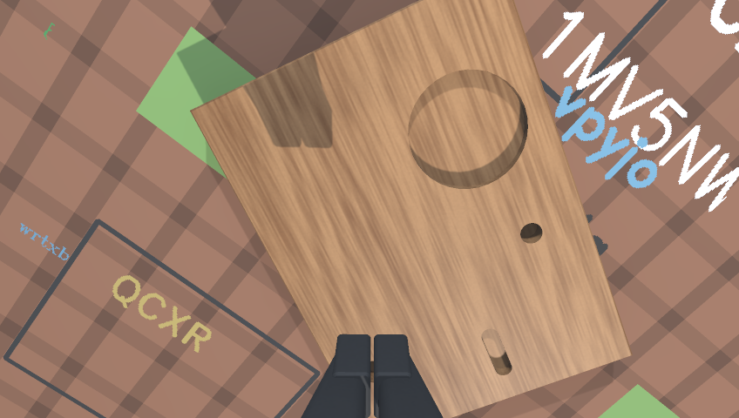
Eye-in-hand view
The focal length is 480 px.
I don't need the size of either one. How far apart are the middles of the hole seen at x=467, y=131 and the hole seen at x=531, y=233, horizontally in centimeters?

3.8

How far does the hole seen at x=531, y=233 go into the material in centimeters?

0.5

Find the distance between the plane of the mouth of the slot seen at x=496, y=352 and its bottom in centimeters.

0.4

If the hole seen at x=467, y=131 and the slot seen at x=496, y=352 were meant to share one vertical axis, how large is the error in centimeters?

7.4

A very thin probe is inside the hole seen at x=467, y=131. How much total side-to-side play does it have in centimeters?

3.4

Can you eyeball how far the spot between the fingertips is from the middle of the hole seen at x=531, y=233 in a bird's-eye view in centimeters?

5.1

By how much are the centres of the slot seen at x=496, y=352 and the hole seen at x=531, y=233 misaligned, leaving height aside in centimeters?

4.3

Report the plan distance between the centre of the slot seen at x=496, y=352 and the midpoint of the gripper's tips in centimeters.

4.8

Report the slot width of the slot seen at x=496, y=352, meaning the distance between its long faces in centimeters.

0.6

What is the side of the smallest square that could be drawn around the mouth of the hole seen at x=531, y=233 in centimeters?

0.7

